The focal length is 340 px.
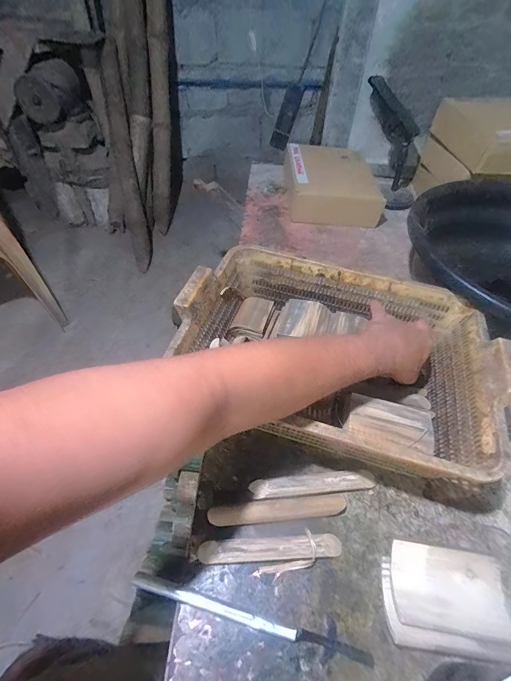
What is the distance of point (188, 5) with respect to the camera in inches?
50.70

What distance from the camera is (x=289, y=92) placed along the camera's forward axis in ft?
2.772

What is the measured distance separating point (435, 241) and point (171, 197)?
155.9cm

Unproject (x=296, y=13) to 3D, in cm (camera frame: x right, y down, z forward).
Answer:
(16.5, -132.5, 136.9)

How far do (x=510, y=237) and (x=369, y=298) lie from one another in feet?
1.265

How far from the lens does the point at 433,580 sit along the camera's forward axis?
355 millimetres

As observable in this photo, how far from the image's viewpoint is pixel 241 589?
35.5 centimetres

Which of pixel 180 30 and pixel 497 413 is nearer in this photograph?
pixel 497 413

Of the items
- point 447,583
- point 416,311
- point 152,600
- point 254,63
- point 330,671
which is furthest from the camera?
point 254,63

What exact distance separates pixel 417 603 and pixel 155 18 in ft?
5.449

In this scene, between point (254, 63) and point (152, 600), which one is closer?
point (152, 600)

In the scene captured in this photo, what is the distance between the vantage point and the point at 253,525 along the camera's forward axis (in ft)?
1.281

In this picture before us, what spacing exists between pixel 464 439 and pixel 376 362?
159mm

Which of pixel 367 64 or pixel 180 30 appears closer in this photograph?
pixel 367 64

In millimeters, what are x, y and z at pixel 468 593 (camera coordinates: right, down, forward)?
(222, 263, 353)

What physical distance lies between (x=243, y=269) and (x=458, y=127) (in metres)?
0.724

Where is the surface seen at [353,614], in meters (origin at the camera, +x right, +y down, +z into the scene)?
(0.100, 0.281, 0.347)

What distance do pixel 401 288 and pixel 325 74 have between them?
24.76 inches

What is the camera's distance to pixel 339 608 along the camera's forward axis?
0.349 meters

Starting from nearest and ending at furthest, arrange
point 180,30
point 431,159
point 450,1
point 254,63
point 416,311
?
point 416,311 < point 450,1 < point 431,159 < point 180,30 < point 254,63

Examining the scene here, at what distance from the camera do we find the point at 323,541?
0.374 m

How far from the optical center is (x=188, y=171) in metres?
1.864

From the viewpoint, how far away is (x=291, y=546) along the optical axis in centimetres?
36.8
